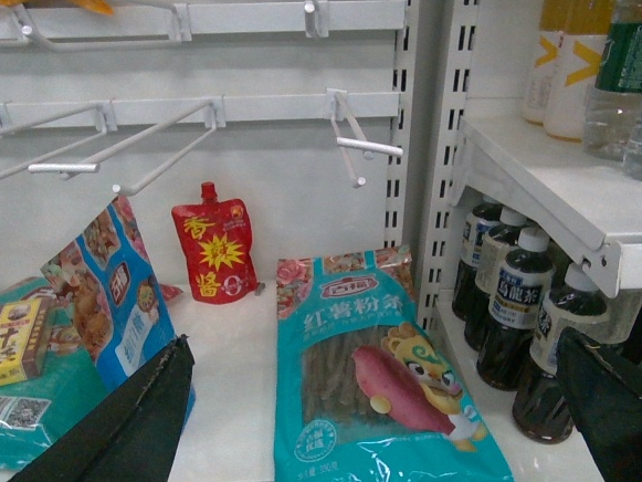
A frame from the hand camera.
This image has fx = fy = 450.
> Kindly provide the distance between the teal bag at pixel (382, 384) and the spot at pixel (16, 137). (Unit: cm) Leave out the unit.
54.6
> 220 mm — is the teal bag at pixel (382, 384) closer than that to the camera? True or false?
false
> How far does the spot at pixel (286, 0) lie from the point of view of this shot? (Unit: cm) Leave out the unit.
52.0
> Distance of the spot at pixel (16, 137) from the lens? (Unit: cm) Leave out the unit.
57.7
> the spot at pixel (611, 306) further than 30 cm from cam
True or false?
true
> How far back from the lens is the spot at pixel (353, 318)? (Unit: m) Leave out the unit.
0.530
